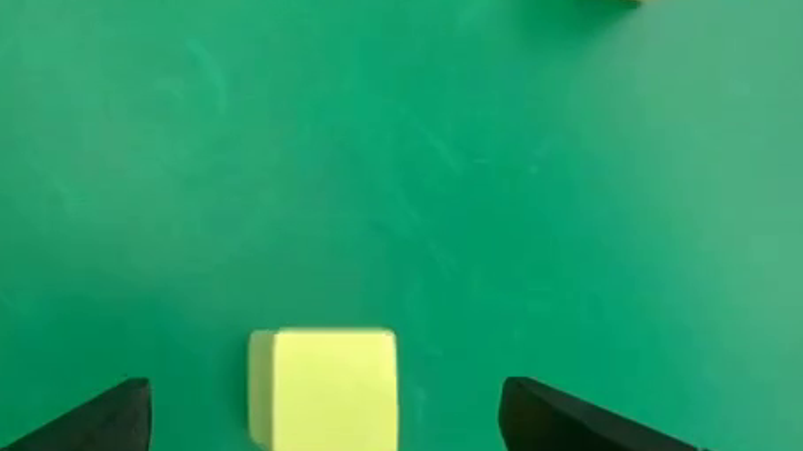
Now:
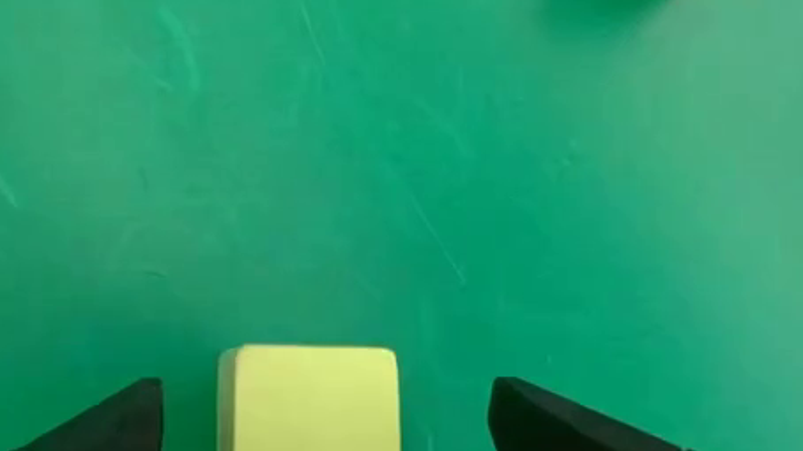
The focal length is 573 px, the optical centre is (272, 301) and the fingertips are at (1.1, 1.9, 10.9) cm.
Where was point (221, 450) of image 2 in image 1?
[247, 412]
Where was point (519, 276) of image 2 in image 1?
[500, 268]
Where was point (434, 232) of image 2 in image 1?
[426, 231]
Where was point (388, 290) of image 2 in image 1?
[387, 281]
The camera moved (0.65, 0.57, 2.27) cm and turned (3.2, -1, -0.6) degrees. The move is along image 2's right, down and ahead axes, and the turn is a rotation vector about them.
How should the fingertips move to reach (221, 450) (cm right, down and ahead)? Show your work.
In image 1: (247, 412)
Lens distortion: small
Corrected for the turn = (247, 412) rotated by (-3.2, 1, 0.6) degrees = (255, 445)
Parallax in x = 255 - 221 = 34 px
Pixels from centre = 255 - 272 = -17 px
Depth = (focal length * move right - pixels from centre * move ahead) / parallax = (573 * 0.65 - (-17) * 2.27) / 34 = (372.45 - (-38.59)) / 34 = 411.04 / 34 = 12.1 cm
Right of the camera = (x - centre x) * depth / focal length = (221 - 272) * 12.1 / 573 = -1.1 cm
Down from the camera = (y - centre y) * depth / focal length = (450 - 301) * 12.1 / 573 = 3.1 cm
From the fingertips = (right, down, depth) - fingertips = (-1.1, 3.1, 12.1) - (1.1, 1.9, 10.9) = (-2.2, 1.2, 1.2) cm
Would the fingertips close on that exact spot? maybe
